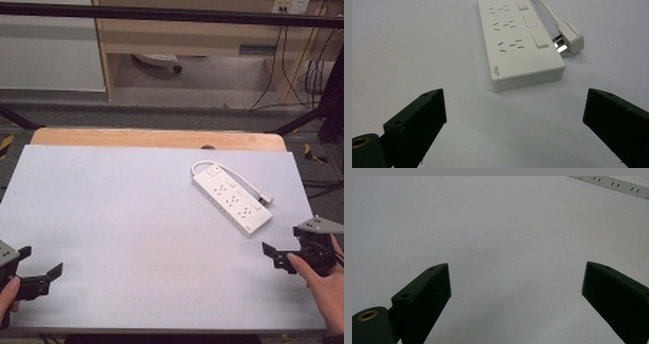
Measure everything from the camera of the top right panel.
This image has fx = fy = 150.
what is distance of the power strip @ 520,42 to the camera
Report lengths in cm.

The depth at the power strip @ 520,42 is 19.7cm.

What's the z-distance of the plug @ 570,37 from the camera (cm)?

From the lens, the plug @ 570,37 is about 18.5cm away.

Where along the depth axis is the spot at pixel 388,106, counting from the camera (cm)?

In camera coordinates, the spot at pixel 388,106 has a depth of 18.7cm.

